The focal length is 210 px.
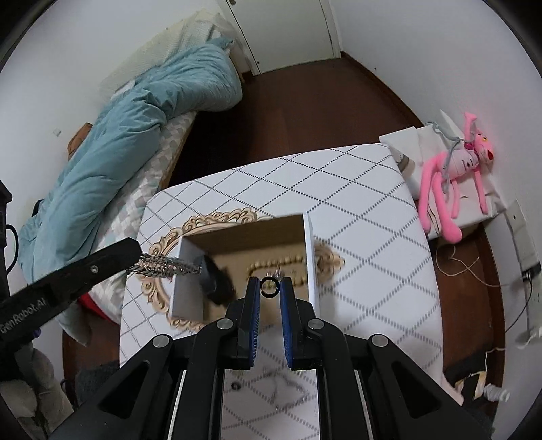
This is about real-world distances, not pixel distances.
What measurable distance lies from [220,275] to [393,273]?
0.240 meters

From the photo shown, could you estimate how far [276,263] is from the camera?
0.291m

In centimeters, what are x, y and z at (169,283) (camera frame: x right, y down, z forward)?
(-18.2, 9.8, 34.2)

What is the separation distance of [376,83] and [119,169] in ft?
5.340

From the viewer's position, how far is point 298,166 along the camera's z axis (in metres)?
0.367

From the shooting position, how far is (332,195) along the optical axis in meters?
0.320

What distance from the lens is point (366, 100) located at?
3.527ft

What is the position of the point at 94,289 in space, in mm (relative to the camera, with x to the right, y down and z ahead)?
(-435, 147, 365)

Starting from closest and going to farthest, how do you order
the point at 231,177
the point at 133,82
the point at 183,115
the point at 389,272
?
the point at 389,272, the point at 231,177, the point at 183,115, the point at 133,82

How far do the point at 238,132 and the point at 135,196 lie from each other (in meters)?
0.955

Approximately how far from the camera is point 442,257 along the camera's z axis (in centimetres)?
56.5

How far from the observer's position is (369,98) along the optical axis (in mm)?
1074

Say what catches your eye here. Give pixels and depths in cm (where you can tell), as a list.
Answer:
- loose ring [235,385]
- beaded bracelet [287,262]
- desk [372,219]: 28.1 cm
- small black ring [269,286]
- chain [163,265]
- box [310,264]: 20.9 cm

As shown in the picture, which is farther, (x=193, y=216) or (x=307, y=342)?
(x=193, y=216)

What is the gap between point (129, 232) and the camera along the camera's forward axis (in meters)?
0.450

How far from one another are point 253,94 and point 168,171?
132.3cm

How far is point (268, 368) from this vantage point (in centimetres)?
23.3

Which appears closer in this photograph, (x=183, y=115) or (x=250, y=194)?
(x=250, y=194)
